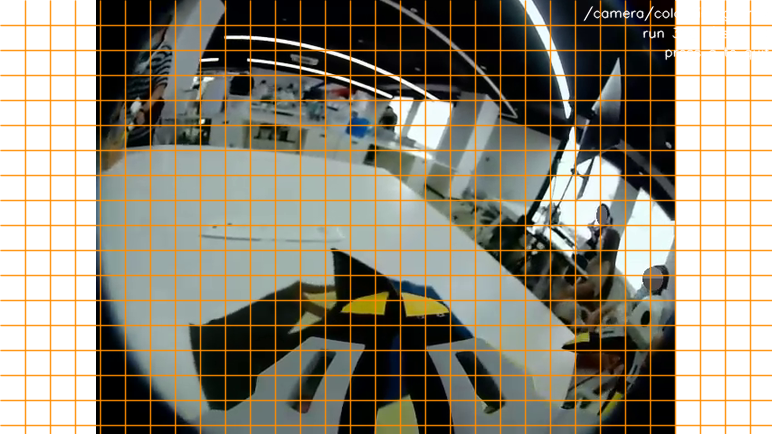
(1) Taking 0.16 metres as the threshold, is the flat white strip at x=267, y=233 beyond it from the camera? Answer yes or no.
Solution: yes
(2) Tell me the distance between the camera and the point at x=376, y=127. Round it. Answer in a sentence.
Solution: I'd estimate 2.9 metres.
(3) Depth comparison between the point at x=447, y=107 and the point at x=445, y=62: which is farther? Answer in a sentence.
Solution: The point at x=447, y=107 is the farther one.
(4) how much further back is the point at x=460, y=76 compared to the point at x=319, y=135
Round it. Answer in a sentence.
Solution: The point at x=460, y=76 sits 1.1 metres further back.
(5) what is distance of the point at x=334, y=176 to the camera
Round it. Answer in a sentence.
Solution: It's 0.7 metres away.
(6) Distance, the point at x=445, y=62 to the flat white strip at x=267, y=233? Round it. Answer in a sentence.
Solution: That's roughly 4.0 metres.
